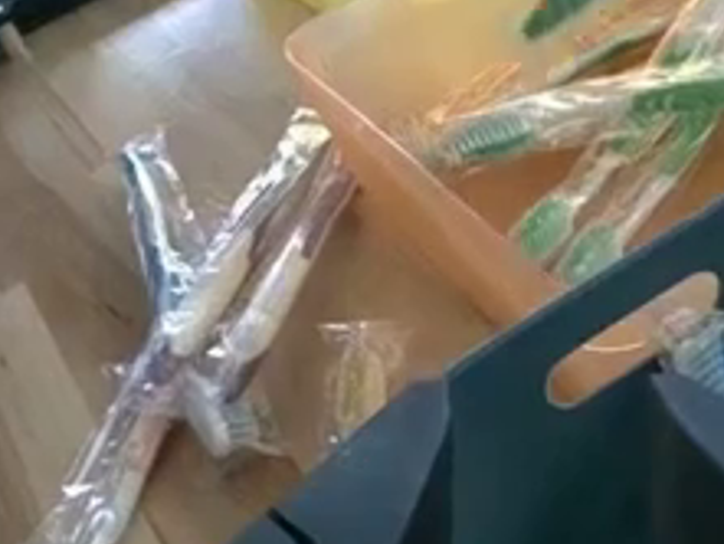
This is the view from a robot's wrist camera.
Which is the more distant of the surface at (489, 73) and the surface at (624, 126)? The surface at (489, 73)
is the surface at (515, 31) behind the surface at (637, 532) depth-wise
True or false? True
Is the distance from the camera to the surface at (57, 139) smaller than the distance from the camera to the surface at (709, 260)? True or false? False
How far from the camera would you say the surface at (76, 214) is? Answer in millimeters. 456 millimetres
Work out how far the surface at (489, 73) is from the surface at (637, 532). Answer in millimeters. 200 millimetres
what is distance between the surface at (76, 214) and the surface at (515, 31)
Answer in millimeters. 199 millimetres
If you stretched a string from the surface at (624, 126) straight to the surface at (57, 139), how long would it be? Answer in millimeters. 284 millimetres
